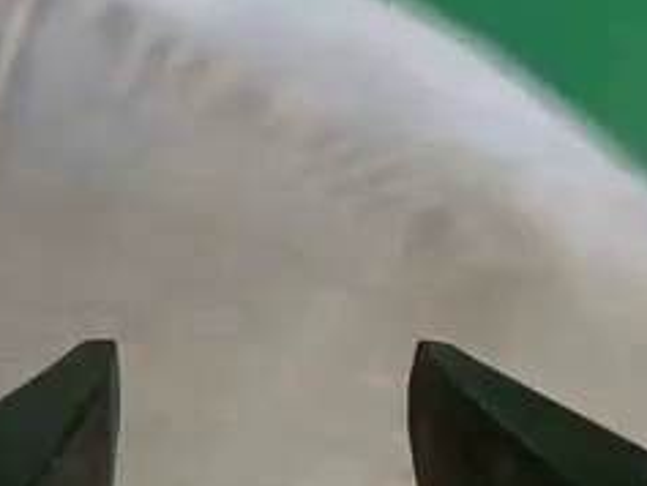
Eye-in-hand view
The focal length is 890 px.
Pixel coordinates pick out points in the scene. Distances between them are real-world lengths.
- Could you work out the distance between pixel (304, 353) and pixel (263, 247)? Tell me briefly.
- Around 1.3 inches, point to point.
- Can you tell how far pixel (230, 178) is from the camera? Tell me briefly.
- Roughly 9.4 inches from the viewpoint.
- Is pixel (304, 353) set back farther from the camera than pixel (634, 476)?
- Yes
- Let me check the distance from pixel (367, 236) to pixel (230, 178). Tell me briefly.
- ~1.7 inches
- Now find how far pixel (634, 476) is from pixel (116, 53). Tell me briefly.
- About 7.2 inches apart.
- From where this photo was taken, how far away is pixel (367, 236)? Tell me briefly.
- 10.0 inches from the camera.
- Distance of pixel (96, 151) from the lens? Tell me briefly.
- Looks like 8.9 inches.
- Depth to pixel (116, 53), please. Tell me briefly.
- It's roughly 8.9 inches from the lens.
